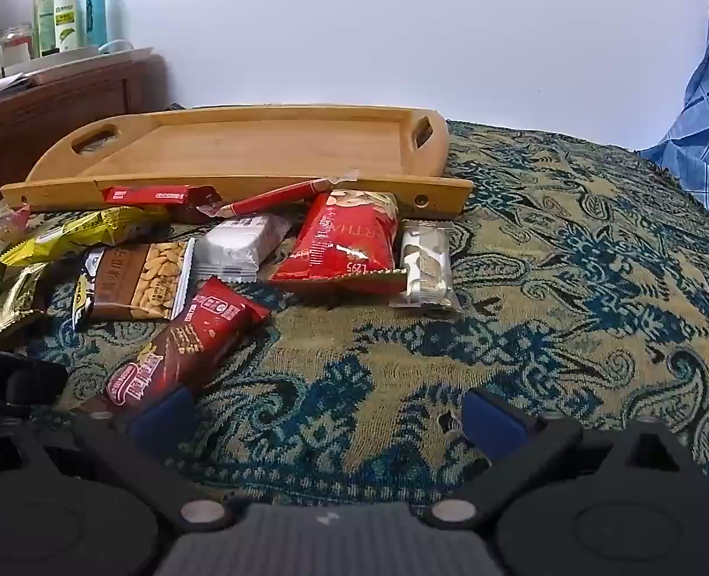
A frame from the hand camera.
less depth (the spot at [659, 385] vs the spot at [249, 58]): the spot at [659, 385]
less depth (the spot at [250, 256] vs the spot at [675, 132]): the spot at [250, 256]
less depth (the spot at [464, 187] vs the spot at [399, 342]): the spot at [399, 342]
depth of the spot at [220, 554]: 4.6cm
estimated 3D distance, the spot at [659, 385] to the spot at [249, 58]: 74.0cm
range the spot at [464, 187] to the spot at [675, 132]: 63.5cm
